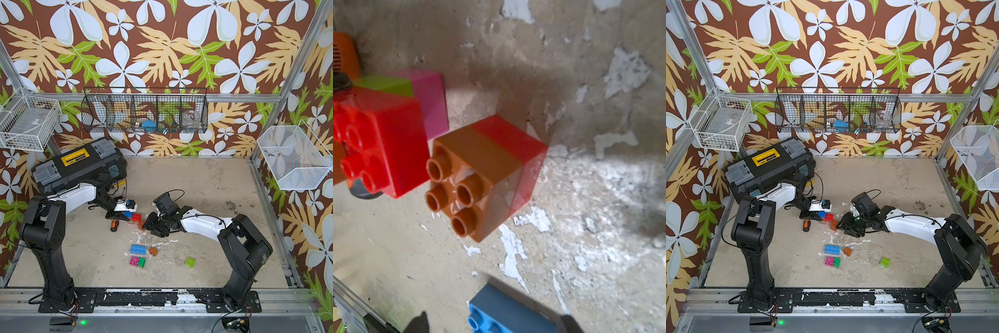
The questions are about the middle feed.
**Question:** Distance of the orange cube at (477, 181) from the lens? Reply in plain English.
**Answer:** From the lens, the orange cube at (477, 181) is about 0.098 metres away.

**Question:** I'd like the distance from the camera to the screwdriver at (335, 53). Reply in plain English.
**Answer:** The range from the camera to the screwdriver at (335, 53) is 0.177 metres.

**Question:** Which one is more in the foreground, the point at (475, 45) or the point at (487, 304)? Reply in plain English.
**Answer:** Of the point at (475, 45) and the point at (487, 304), nearest the camera position is the point at (475, 45).

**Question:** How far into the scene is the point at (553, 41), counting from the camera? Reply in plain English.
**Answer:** The camera sees the point at (553, 41) at a depth of 0.105 metres.

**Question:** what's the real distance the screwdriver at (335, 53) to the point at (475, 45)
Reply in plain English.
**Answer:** The Euclidean distance from the screwdriver at (335, 53) to the point at (475, 45) measures 0.109 metres.

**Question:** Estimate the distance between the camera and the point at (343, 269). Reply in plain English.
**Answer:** The point at (343, 269) sits 0.446 metres from the camera.

